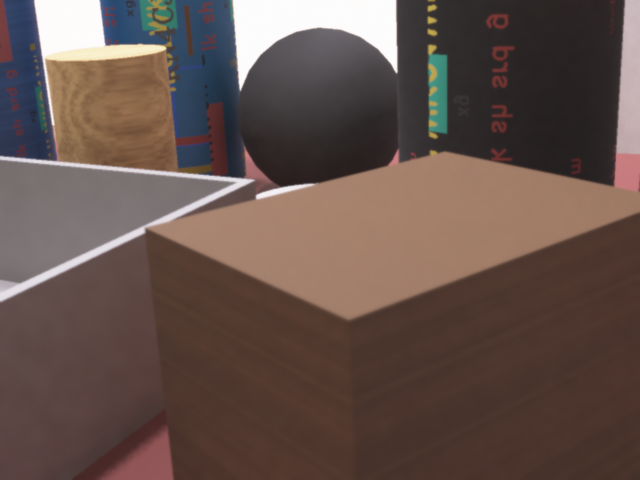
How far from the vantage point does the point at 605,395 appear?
157 millimetres

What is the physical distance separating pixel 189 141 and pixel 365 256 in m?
0.232

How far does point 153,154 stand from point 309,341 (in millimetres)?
177

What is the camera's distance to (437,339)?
0.126 m

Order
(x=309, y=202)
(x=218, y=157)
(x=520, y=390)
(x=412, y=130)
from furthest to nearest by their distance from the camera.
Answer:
1. (x=218, y=157)
2. (x=412, y=130)
3. (x=309, y=202)
4. (x=520, y=390)

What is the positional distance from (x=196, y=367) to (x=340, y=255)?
0.112ft

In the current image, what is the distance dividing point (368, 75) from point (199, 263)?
203 millimetres

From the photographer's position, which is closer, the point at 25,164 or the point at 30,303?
the point at 30,303

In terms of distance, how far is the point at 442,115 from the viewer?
0.838 feet

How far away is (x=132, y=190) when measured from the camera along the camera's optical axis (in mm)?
247

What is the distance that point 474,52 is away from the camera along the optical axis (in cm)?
24.4

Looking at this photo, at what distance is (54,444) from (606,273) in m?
0.108

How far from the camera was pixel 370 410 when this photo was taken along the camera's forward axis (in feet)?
0.397

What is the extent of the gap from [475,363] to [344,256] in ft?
0.082

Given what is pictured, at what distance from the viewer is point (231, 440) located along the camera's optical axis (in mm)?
149

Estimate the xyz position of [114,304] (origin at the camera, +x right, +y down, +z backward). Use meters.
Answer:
(-0.042, 0.013, -0.187)

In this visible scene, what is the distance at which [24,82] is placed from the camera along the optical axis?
327 mm

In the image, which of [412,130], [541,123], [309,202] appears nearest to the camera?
[309,202]

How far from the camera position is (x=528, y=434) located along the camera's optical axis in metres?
0.145

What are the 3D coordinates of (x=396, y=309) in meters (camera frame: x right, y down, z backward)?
(0.010, 0.009, -0.120)

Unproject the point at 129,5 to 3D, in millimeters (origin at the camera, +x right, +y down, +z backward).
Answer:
(-72, -89, -342)

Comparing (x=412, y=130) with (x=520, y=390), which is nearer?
(x=520, y=390)
